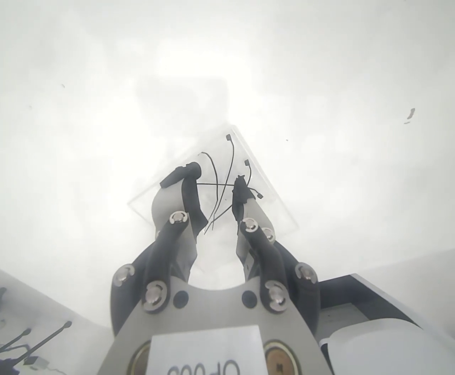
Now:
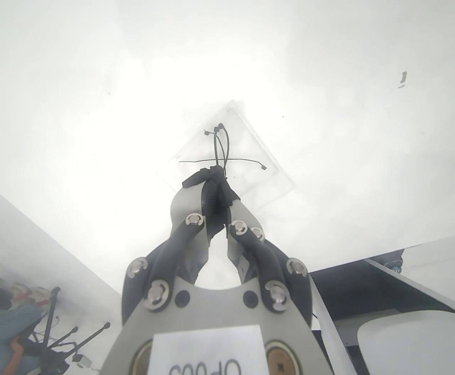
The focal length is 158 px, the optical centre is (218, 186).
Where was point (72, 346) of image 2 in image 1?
[24, 349]
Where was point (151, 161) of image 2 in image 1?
[126, 180]
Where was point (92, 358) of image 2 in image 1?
[49, 358]
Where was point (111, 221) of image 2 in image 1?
[70, 244]
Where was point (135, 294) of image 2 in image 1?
on the gripper
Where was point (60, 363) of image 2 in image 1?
[8, 369]
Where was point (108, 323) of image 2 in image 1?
[69, 321]
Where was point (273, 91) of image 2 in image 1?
[281, 115]
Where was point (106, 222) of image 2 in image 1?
[63, 246]
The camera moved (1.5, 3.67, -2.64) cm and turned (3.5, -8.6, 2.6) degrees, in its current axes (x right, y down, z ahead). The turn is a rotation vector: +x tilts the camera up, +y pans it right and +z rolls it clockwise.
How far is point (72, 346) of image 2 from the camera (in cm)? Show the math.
Match in image 1: (24, 349)
Lens distortion: small
Without the rotation = (24, 349) rotated by (-3.5, 8.6, -2.6) degrees = (72, 350)
Shift in y = 350 - 346 = 4 px, too small to triangulate
Depth ≈ 222.0 cm
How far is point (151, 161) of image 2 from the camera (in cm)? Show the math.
Match in image 1: (126, 180)
Lens distortion: small
Without the rotation = (126, 180) rotated by (-3.5, 8.6, -2.6) degrees = (155, 193)
Shift in y = 193 - 161 = 32 px
Pixels from centre = 193 - 186 = 7 px
Depth = (focal length * move down - pixels from centre * move ahead) / shift = (158 * 3.67 - 7 * (-2.64)) / 32 = (579.86 - (-18.48)) / 32 = 598.34 / 32 = 18.7 cm
